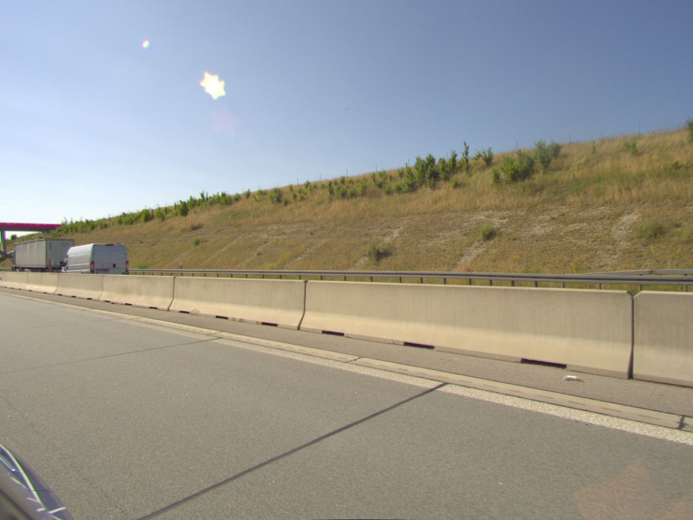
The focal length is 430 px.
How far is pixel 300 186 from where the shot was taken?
6629cm

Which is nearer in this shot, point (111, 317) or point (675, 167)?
point (111, 317)

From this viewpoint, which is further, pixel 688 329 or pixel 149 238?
pixel 149 238

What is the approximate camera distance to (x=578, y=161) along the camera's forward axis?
33.2 metres

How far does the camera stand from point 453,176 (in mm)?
42264

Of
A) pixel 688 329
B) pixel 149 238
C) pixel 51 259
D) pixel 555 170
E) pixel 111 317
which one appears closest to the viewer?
pixel 688 329

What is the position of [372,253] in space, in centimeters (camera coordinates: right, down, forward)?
(200, -50, 3267)

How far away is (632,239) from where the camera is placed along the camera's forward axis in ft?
73.7

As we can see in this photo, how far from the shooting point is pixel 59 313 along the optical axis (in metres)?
14.0

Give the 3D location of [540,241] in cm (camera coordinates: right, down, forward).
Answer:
(1182, -108, 2585)

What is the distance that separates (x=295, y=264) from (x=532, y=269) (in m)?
21.4

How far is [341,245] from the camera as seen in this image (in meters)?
38.5

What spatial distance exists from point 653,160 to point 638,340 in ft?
99.9

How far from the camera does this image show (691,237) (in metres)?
20.6

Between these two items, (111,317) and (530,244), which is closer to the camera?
(111,317)

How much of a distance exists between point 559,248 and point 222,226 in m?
49.2

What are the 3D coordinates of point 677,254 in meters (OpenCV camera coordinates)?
(15.74, -0.26, 19.90)

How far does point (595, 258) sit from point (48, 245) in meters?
49.4

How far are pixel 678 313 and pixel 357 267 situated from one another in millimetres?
28307

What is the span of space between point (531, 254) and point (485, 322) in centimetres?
2059

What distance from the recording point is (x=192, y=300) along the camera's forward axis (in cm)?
1239

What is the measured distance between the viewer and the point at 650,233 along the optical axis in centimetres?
2167

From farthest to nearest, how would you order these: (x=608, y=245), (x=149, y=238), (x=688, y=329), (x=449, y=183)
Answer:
(x=149, y=238)
(x=449, y=183)
(x=608, y=245)
(x=688, y=329)
